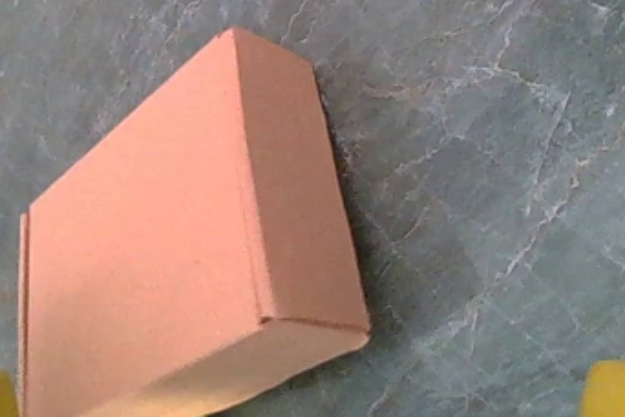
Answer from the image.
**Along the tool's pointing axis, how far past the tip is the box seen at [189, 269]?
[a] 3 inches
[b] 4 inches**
b

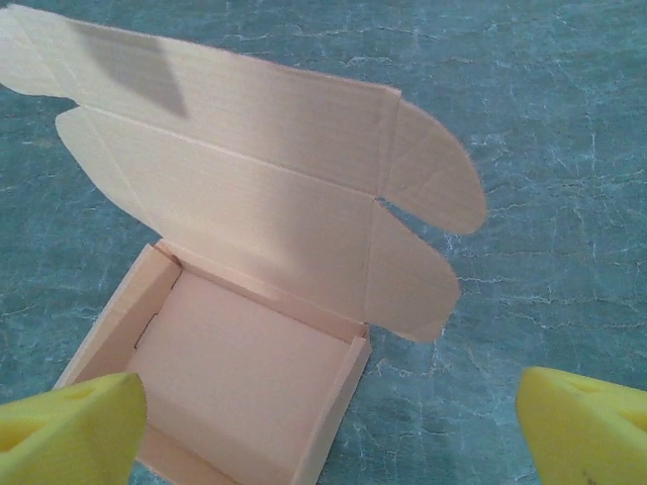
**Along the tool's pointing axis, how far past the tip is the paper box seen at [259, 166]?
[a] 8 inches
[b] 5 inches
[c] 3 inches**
c

